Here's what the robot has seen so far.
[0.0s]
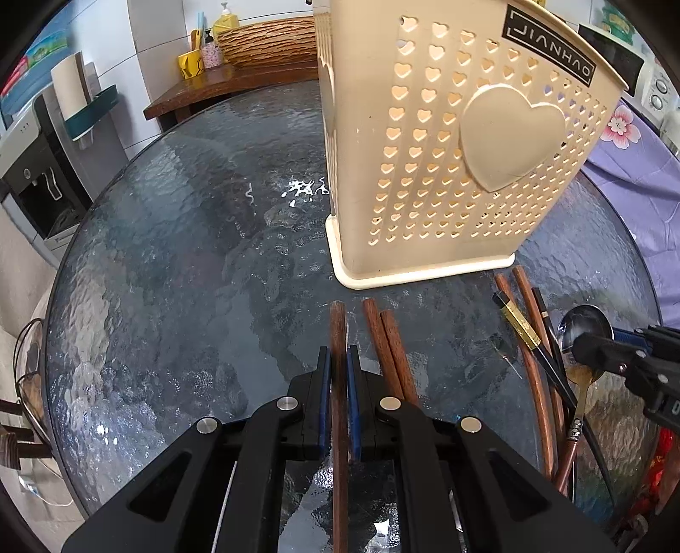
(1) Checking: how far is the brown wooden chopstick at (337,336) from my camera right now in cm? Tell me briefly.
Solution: 12.9cm or so.
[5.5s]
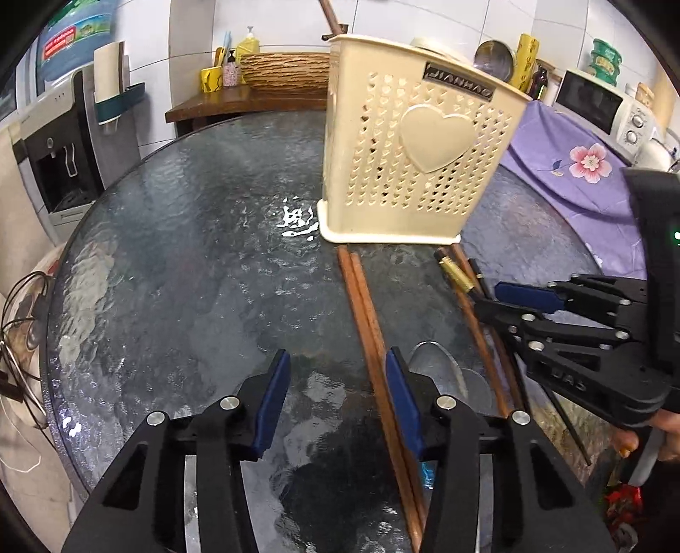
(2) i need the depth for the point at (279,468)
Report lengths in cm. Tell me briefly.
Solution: 10.6cm, roughly.
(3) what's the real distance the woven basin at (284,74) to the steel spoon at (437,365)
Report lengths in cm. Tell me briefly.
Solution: My estimate is 78.7cm.
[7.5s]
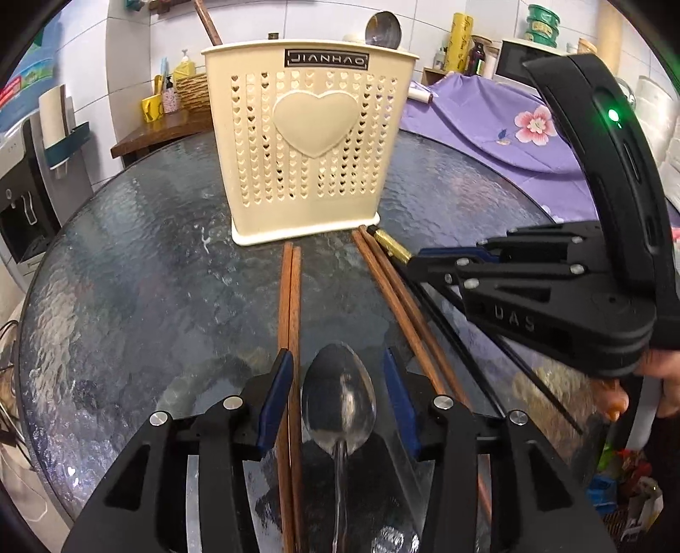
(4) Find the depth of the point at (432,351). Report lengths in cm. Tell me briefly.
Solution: 15.3cm from the camera.
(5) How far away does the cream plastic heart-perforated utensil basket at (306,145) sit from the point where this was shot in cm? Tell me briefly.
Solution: Around 15.7cm.
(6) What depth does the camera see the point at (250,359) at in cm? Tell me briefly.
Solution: About 14.2cm from the camera.
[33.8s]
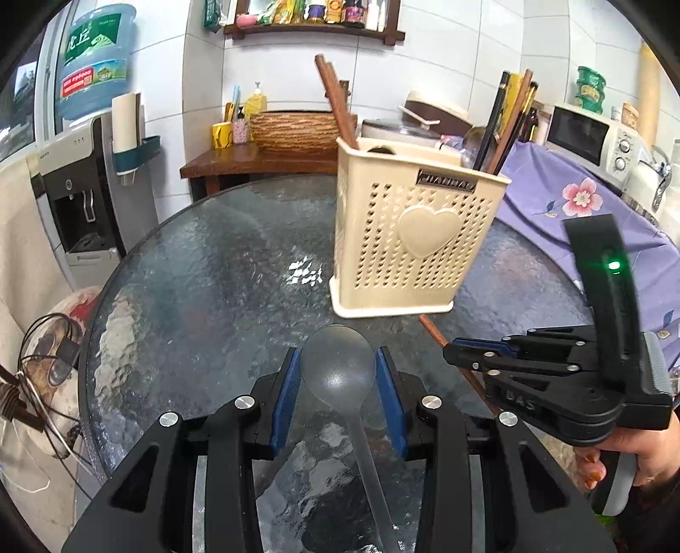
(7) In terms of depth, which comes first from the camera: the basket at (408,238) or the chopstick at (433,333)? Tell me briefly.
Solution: Should be the basket.
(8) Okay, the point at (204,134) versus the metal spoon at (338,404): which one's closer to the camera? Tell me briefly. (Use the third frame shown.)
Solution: The metal spoon at (338,404) is closer to the camera.
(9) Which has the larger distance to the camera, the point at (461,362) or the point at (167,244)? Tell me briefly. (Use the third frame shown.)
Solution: The point at (167,244), by depth.
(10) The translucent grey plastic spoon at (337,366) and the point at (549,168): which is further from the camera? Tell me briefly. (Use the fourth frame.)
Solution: The point at (549,168) is more distant.
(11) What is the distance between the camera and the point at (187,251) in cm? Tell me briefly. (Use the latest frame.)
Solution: The point at (187,251) sits about 31.8cm away.
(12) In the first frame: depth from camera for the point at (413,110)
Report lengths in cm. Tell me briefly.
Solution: 6.2cm from the camera.
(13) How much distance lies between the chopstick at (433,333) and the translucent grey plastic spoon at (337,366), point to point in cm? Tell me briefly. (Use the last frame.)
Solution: I'd say 15.8cm.
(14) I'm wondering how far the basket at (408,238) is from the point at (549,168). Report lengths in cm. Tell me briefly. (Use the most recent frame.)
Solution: I'd say 95.9cm.
